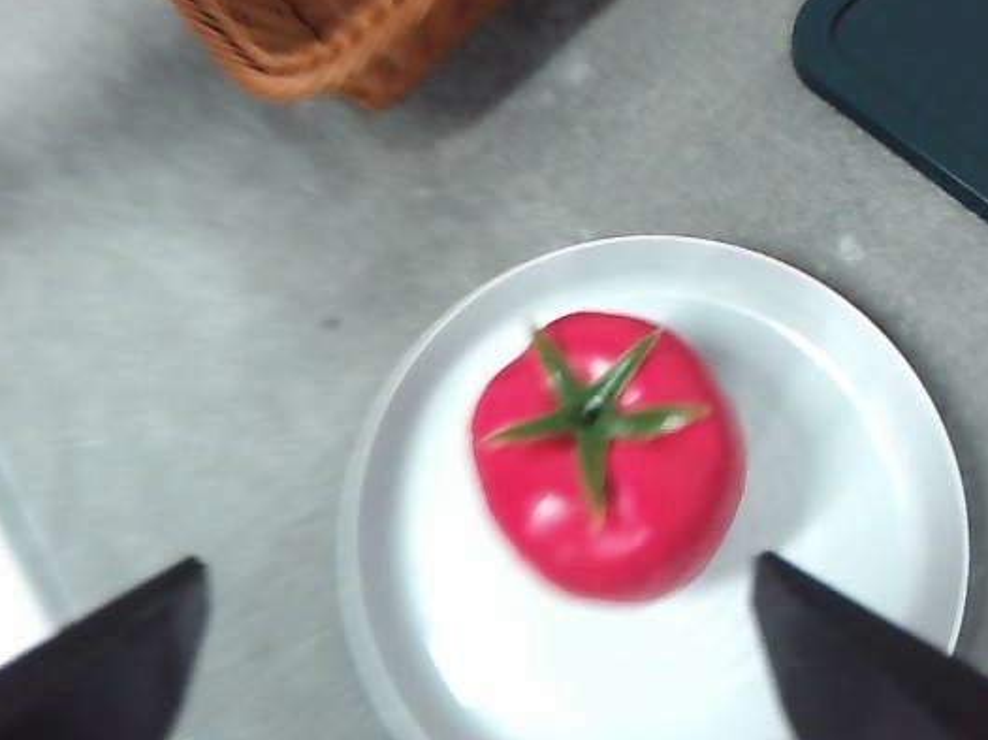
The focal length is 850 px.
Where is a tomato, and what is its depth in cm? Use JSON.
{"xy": [608, 454], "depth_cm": 22.4}
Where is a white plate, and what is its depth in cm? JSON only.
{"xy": [559, 710], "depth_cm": 26.3}
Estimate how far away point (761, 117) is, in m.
0.30
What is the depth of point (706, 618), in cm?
25.8
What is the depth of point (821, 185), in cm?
28.9
